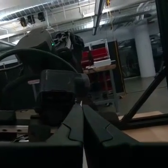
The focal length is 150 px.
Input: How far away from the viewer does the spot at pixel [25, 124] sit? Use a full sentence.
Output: Along the camera's viewing axis, the spot at pixel [25, 124] is 20.8 centimetres out.
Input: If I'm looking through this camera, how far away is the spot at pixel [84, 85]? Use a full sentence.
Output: The range from the camera to the spot at pixel [84, 85] is 21.2 centimetres.
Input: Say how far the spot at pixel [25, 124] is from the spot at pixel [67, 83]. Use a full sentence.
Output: The actual distance between the spot at pixel [25, 124] and the spot at pixel [67, 83] is close to 8.4 centimetres.
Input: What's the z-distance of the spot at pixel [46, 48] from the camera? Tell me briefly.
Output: The spot at pixel [46, 48] sits 22.8 centimetres from the camera.
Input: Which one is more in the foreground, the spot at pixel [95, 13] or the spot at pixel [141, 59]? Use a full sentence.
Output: In the comparison between the spot at pixel [95, 13] and the spot at pixel [141, 59], the closer to the camera is the spot at pixel [95, 13].
